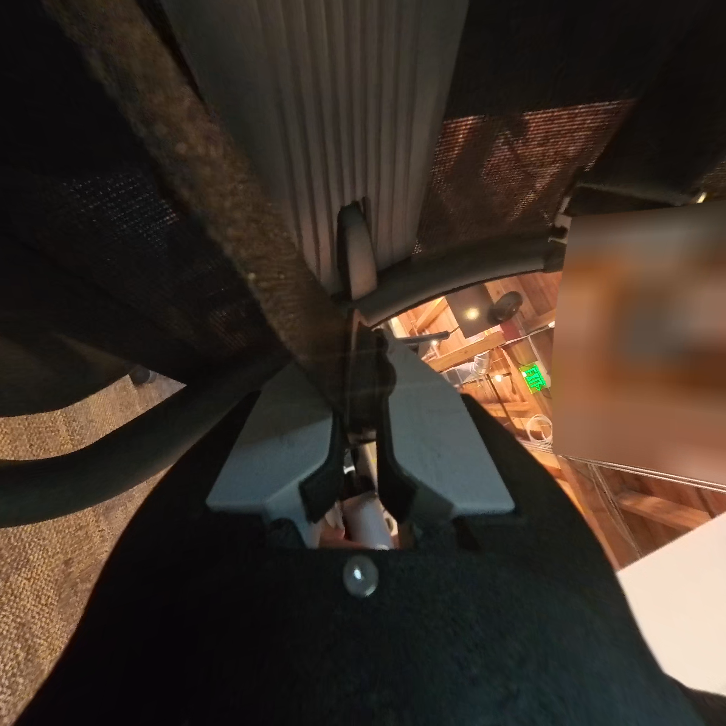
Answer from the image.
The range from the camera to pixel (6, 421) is 52.7 cm.
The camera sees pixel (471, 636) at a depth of 4.3 cm.
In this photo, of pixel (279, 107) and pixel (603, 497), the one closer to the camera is pixel (279, 107).
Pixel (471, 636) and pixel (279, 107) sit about 12.0 cm from each other.
